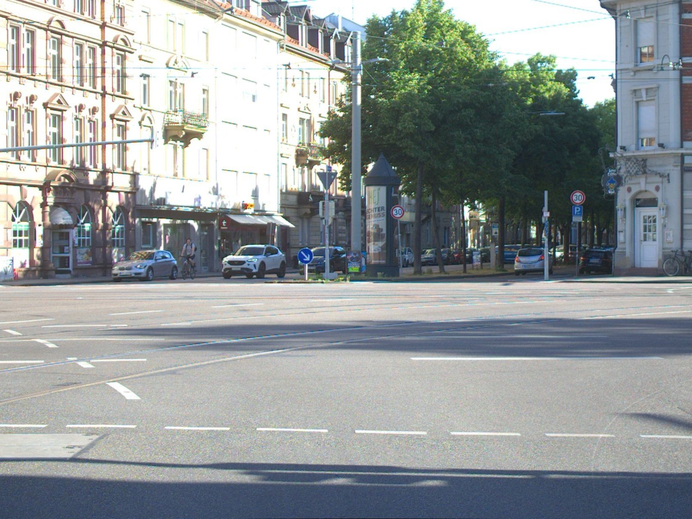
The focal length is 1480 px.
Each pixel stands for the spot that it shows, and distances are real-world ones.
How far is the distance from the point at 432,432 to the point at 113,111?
6397 cm

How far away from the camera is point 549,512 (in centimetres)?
803

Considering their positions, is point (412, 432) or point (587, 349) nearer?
point (412, 432)

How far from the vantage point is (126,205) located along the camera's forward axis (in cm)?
7411

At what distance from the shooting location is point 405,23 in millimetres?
70511

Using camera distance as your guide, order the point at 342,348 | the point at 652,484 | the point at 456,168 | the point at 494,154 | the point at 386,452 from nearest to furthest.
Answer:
the point at 652,484 → the point at 386,452 → the point at 342,348 → the point at 494,154 → the point at 456,168

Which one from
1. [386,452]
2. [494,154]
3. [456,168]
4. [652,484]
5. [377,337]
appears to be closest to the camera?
[652,484]

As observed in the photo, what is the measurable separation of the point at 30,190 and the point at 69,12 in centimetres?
903

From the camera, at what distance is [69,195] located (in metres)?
68.5

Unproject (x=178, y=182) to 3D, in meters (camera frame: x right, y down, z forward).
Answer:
(-9.03, -4.13, 80.04)

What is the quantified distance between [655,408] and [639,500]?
14.2 feet

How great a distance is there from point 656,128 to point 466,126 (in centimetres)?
1231

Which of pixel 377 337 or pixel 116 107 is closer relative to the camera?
pixel 377 337

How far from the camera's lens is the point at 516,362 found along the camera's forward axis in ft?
55.2

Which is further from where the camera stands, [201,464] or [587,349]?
[587,349]

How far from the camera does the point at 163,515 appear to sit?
782 cm

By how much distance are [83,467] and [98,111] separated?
64091 mm

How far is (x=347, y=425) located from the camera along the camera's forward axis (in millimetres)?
11345

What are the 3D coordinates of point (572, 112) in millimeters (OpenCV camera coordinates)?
(12094, -7795, 78925)

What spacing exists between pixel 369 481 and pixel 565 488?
3.87 ft

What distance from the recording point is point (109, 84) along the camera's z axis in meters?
73.1

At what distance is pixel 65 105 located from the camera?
68.3m

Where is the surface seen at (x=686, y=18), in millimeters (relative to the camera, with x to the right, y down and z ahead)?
(13203, -9271, 57327)
